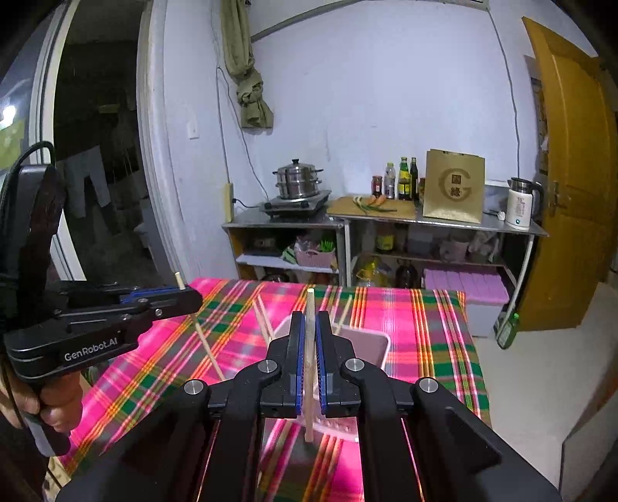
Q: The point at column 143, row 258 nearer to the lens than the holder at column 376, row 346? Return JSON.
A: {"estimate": false}
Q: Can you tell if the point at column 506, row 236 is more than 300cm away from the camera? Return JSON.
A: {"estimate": false}
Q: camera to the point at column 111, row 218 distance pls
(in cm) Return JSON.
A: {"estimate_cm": 234}
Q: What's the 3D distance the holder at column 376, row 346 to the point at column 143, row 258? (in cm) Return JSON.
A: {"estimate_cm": 328}
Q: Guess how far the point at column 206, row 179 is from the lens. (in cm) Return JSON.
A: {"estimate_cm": 119}
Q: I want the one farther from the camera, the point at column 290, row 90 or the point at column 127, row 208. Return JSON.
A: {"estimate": "point at column 127, row 208"}
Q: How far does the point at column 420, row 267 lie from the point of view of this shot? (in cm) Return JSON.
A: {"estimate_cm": 142}
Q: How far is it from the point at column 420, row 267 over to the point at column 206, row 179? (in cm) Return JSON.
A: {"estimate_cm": 141}
